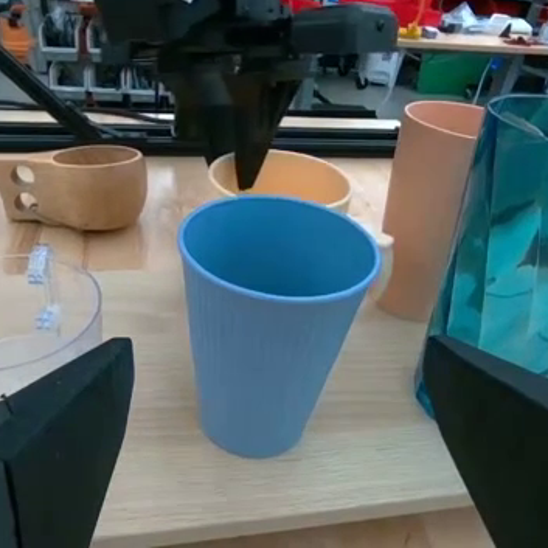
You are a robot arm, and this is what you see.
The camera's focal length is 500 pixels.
Straight-line range from the fingertips to the blue cup at (280, 258): 0.142 meters.
To be in line with the tan mug at (79, 188), the fingertips should slide 0.148 meters to the left.
The distance between the lens and the tan mug at (79, 188) is 0.457 meters.
